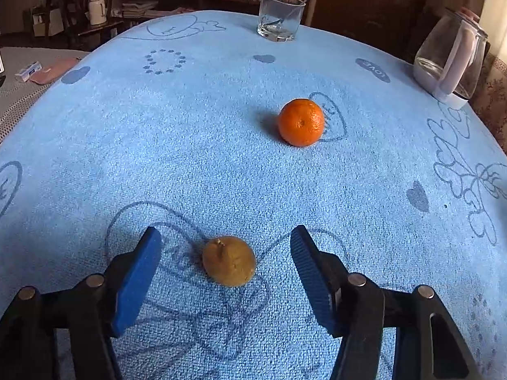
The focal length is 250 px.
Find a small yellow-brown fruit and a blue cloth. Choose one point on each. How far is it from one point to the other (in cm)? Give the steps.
Small yellow-brown fruit: pixel (228, 260), depth ≈ 11.4 cm
Blue cloth: pixel (188, 149), depth ≈ 18.8 cm
Difference in the image plane ≈ 6.5 cm
Depth difference = 18.8 - 11.4 = 7.4 cm
Distance = sqrt(difference in the image plane^2 + depth difference^2) = sqrt(6.5^2 + 7.4^2) = 9.8 cm
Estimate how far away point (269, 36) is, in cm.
38.5
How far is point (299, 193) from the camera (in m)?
0.172
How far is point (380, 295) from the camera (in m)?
0.060
